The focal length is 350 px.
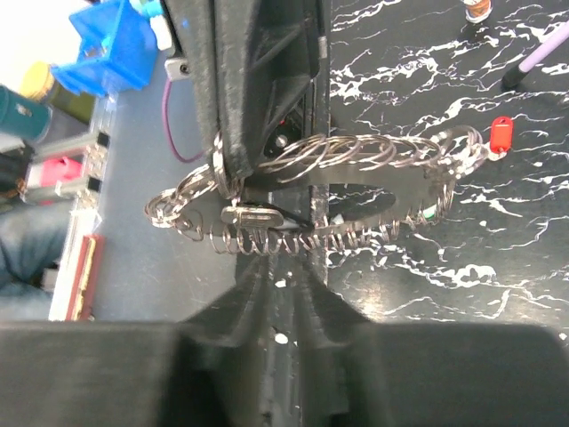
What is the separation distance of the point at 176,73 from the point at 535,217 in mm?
406

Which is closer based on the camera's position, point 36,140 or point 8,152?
point 8,152

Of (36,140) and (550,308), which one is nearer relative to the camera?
(550,308)

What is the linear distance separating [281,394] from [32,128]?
6.839ft

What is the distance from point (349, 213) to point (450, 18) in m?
0.314

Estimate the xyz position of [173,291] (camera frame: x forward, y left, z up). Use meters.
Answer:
(0.600, 0.192, -0.128)

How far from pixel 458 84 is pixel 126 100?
699mm

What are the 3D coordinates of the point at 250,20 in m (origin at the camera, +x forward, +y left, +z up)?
(0.107, 0.011, 0.061)

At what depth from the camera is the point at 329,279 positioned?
0.480 m

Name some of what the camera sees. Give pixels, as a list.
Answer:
- keyring (391, 149)

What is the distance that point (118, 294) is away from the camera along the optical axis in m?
0.660

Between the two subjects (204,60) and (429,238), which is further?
(429,238)

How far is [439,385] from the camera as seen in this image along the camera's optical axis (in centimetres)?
3.0

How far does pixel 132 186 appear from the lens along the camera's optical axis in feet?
2.366

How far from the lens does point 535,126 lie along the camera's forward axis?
0.411 m

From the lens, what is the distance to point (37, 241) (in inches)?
34.57

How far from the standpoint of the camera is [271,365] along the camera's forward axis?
49.0cm

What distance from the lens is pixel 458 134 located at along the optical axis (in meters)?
0.449
